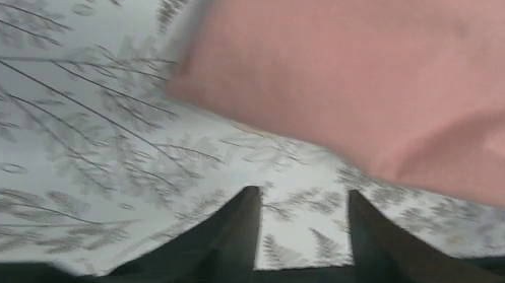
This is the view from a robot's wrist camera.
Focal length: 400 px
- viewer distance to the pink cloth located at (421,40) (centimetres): 18.6
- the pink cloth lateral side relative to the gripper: right
